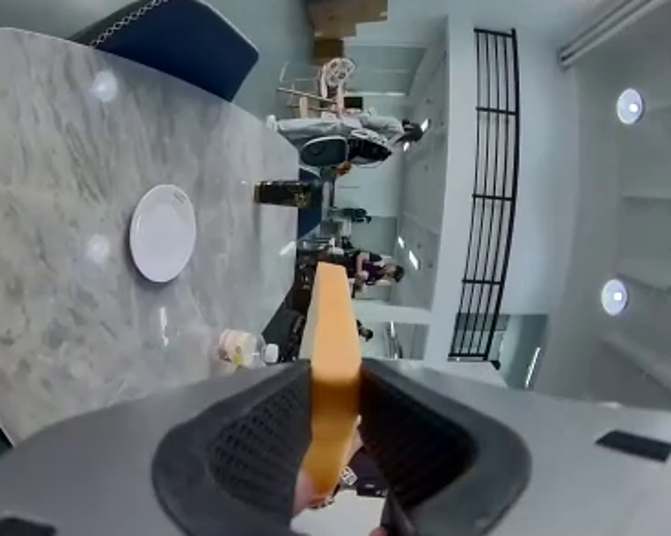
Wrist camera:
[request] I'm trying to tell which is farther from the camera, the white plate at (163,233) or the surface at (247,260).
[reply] the surface at (247,260)
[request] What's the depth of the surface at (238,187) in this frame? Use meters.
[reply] 0.646m
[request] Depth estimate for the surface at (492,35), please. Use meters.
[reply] 3.124m
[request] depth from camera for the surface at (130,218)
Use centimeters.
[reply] 33.4cm
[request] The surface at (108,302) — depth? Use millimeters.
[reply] 318mm
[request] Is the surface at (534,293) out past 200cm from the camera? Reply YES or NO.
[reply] YES
